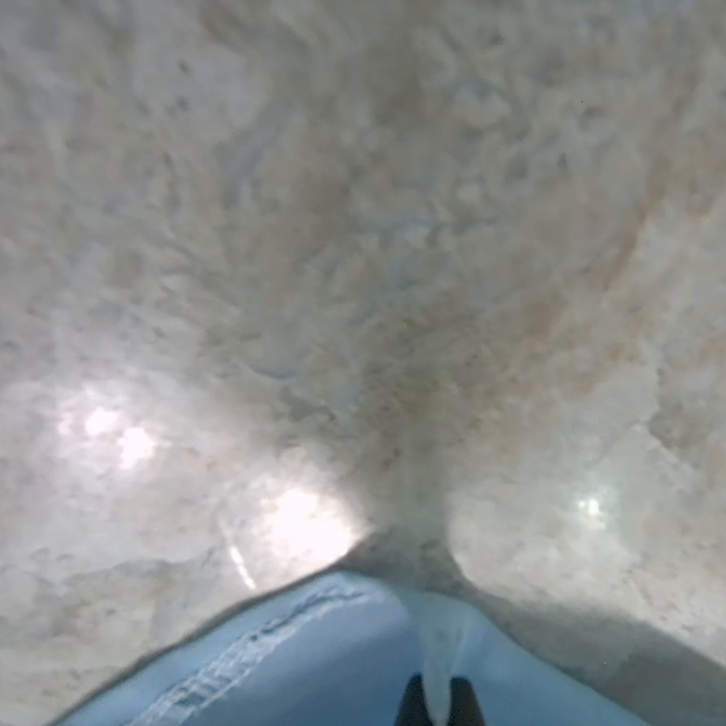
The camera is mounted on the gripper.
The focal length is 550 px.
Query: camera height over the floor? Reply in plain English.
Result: The camera is at 69 mm.
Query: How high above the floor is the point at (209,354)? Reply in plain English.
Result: It's 0 mm up.
